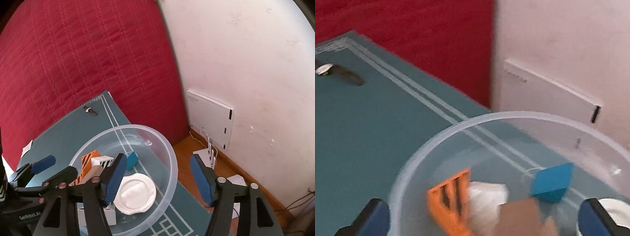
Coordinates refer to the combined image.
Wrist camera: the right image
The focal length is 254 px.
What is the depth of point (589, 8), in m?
0.61
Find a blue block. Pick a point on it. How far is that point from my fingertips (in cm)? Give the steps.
Where the fingertips would meet: at (485, 194), depth ≈ 13.1 cm
Blue block: at (552, 184), depth ≈ 20.6 cm
Forward = object depth - fingertip depth = 20.6 - 13.1 = 7.5 cm
Right of the fingertips ≈ 5.7 cm
Down from the fingertips ≈ 1.2 cm
Distance = sqrt(forward^2 + right^2 + down^2) = sqrt(7.5^2 + 5.7^2 + 1.2^2) = 9.5 cm
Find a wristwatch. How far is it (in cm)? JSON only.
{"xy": [332, 69], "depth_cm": 35.8}
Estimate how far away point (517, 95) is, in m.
0.95
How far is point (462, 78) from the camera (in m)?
0.89
